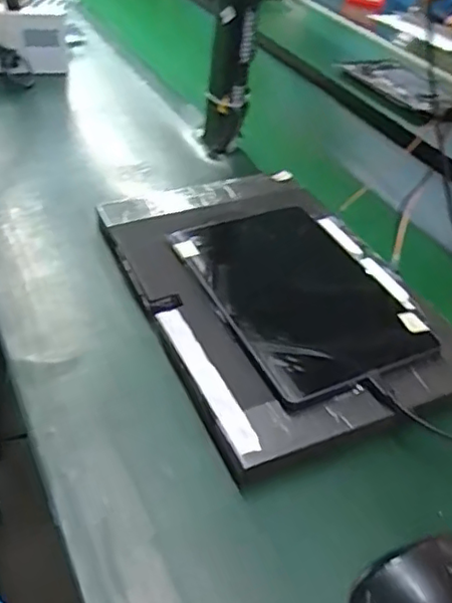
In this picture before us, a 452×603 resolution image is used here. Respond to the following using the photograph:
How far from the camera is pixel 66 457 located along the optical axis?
1.582ft

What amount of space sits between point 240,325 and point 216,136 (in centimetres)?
40.4

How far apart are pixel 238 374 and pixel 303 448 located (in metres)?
0.084

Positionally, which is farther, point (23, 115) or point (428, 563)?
point (23, 115)

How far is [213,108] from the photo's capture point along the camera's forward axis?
851 mm

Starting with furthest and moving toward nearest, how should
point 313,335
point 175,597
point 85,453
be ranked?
point 313,335
point 85,453
point 175,597

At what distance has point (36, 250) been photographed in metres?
0.671

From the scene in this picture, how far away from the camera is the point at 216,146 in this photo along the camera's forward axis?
2.818 feet

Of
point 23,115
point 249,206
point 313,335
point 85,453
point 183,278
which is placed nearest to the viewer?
point 85,453

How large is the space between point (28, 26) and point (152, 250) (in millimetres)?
523

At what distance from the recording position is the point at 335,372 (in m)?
0.526

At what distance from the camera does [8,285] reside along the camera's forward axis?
61.8 cm

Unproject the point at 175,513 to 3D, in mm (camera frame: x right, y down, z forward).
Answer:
(-37, 153, 458)

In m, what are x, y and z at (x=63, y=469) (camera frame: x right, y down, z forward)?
(-0.122, 0.126, 0.473)

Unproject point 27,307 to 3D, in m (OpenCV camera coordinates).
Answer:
(-0.193, 0.005, 0.605)

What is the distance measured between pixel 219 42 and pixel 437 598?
660mm

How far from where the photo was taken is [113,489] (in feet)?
1.531

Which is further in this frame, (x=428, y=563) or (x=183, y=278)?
(x=183, y=278)

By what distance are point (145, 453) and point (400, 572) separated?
203mm

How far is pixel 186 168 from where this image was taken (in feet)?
2.804

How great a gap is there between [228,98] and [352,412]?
47.7 centimetres

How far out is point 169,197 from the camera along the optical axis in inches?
29.21

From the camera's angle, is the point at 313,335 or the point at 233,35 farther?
the point at 233,35
